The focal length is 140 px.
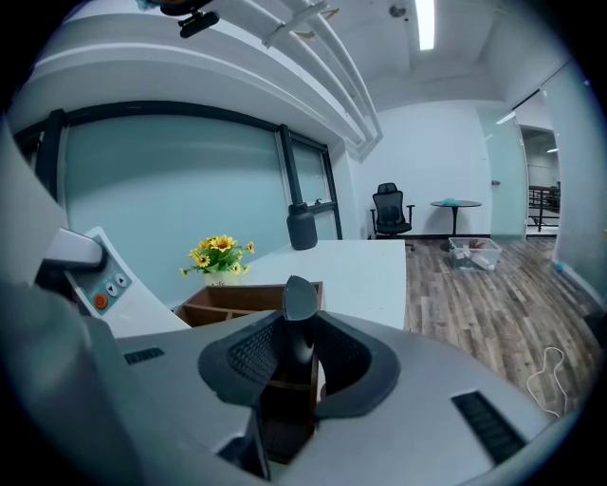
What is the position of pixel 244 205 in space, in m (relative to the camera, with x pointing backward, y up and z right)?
(-1.016, 0.271, -0.435)

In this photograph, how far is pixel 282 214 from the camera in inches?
52.26

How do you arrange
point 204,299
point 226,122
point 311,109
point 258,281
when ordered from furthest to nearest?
point 311,109
point 226,122
point 258,281
point 204,299

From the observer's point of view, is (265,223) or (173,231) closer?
(173,231)

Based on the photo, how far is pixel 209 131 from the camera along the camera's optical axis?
29.50 inches

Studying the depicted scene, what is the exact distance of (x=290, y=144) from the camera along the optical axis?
4.070 feet

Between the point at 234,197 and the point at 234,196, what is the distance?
1.4cm

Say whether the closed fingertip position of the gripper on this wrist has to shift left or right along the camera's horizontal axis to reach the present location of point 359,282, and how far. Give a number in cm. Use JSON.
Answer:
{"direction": "right", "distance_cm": 15.6}

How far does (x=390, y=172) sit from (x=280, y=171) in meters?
2.14

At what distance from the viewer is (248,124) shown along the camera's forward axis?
97.6 centimetres

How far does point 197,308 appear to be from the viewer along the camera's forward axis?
15.4 centimetres

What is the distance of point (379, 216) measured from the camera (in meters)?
2.30

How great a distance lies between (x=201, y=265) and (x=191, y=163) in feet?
2.52

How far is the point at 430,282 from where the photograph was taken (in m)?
1.21

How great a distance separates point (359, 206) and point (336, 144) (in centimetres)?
99.8

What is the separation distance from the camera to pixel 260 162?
111.7 cm

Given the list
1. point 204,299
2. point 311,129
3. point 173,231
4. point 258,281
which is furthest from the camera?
point 311,129

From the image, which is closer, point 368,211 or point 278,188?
point 278,188

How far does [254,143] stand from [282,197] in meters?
0.54

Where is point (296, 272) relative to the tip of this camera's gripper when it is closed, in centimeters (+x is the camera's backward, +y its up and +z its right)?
(-37.0, -5.2, -1.3)

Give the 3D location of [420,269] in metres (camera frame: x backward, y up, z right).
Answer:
(-1.474, -0.341, 1.470)

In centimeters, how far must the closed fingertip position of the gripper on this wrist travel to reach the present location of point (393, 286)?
29.6

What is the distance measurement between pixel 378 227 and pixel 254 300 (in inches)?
94.62

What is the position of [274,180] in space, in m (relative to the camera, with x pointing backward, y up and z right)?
(-1.250, 0.560, -0.254)

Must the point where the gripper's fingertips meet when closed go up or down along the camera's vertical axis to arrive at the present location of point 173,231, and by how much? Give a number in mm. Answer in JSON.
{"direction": "up", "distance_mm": 112}

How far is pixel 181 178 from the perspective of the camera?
26.12 inches
